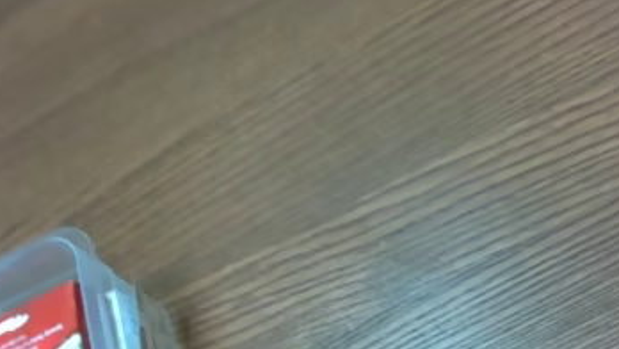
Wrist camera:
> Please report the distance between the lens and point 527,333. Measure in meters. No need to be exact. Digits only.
0.30
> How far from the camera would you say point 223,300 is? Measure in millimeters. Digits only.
365
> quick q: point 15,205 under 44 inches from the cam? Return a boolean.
true
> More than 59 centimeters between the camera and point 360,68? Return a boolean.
false
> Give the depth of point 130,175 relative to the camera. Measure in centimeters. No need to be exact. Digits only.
44
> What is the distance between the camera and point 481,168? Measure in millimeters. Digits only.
354
